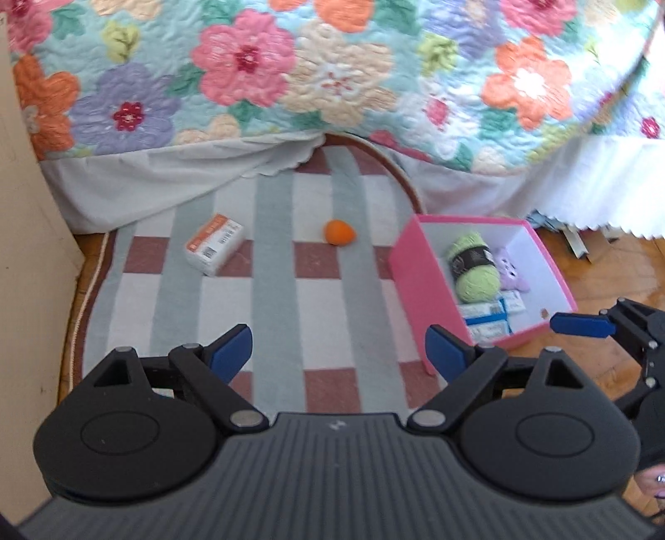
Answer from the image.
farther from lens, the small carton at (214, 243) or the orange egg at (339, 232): The orange egg
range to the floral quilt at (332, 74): 35 cm
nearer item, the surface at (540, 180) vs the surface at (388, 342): The surface at (388, 342)
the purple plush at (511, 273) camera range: 52 cm
